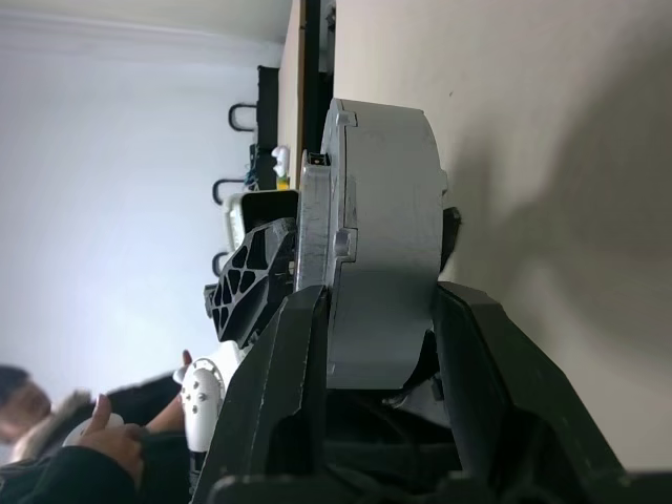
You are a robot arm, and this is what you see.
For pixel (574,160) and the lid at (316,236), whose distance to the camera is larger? pixel (574,160)
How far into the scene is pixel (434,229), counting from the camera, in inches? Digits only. 3.7
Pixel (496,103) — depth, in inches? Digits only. 7.7
